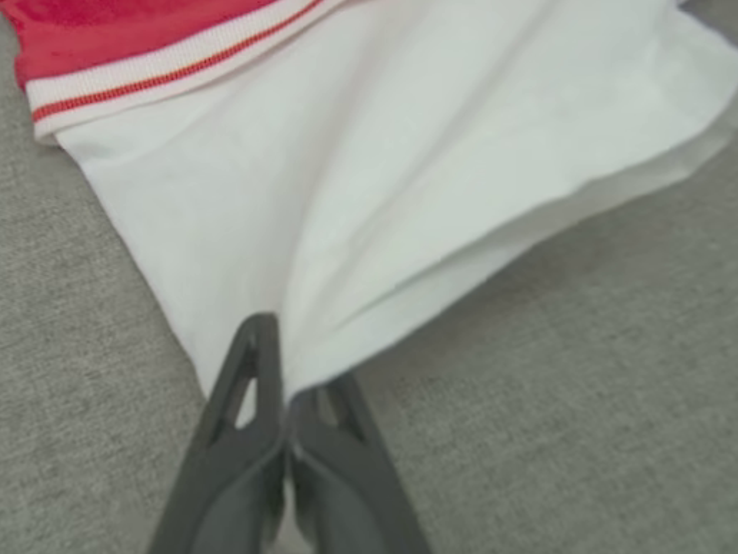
Q: How far would I have to move to get from the spot at pixel (325,32) to the spot at pixel (598,304) in a straight line, in millimeters? Number only.
A: 91
Q: Say which is nearer to the lens: the spot at pixel (163,444) or the spot at pixel (416,32).
A: spot at pixel (163,444)
Q: Farther one, the spot at pixel (519,457) or the spot at pixel (325,32)?
A: spot at pixel (325,32)
Q: Estimate the distance between the camera and the spot at pixel (694,305). Measure in millimeters. Number only.
A: 155
Q: Tell me if the spot at pixel (117,224) is nearer to the camera than 90 millimeters. Answer yes or no.
A: no
Q: Please tell me the depth of the spot at pixel (598,304) as seen from the camera. Measure in millimeters. Number only.
A: 153
